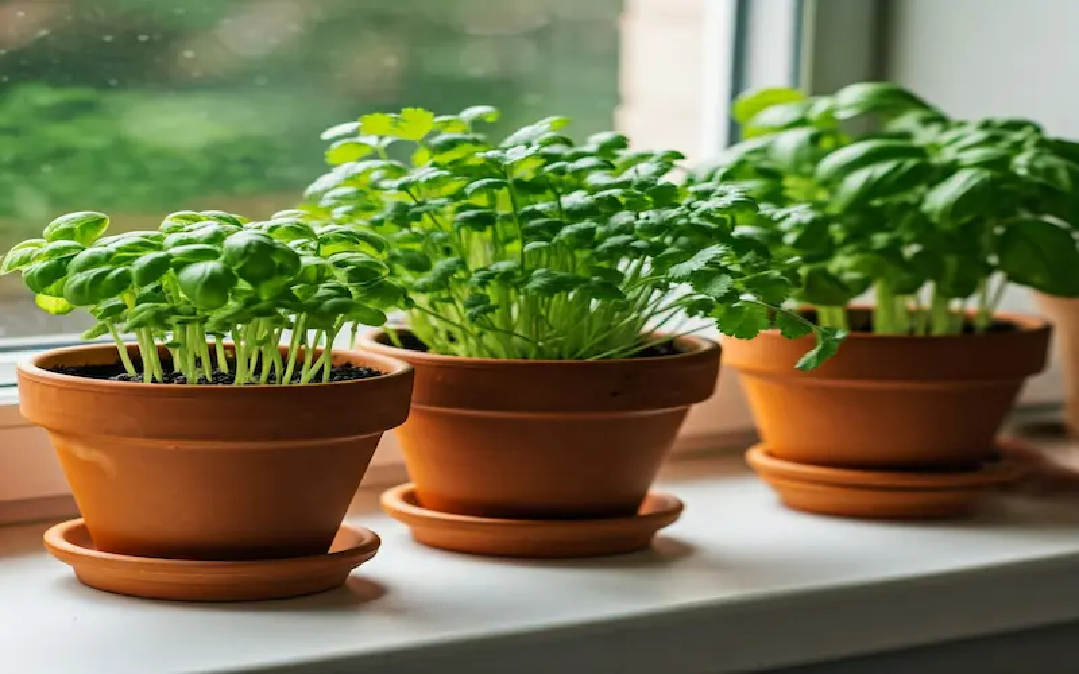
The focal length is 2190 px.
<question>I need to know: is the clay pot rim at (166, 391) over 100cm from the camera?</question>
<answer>no</answer>
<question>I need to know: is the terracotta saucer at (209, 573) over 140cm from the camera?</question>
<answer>no</answer>
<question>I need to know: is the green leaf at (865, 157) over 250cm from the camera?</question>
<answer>no</answer>
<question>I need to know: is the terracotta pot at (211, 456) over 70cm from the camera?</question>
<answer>yes</answer>
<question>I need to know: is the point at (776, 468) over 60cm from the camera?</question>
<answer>yes</answer>
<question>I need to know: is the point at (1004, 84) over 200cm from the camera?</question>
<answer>no</answer>
